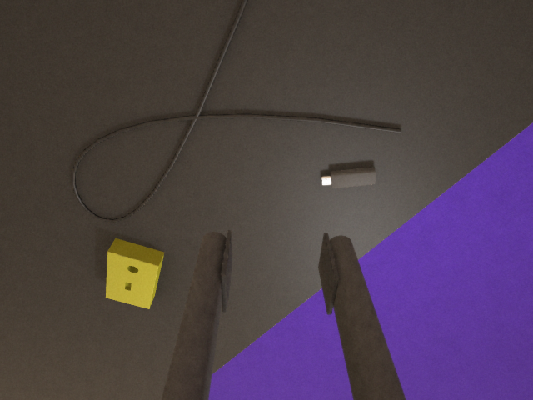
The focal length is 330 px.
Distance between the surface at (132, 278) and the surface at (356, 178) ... 247 millimetres
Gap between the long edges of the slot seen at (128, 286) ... 6 millimetres
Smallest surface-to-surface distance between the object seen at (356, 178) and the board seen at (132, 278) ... 180 millimetres
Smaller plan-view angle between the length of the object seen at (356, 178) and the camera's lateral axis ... 11 degrees
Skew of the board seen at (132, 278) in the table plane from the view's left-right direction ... 71 degrees
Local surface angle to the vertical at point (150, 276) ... 90 degrees
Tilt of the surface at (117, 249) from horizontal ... 89 degrees
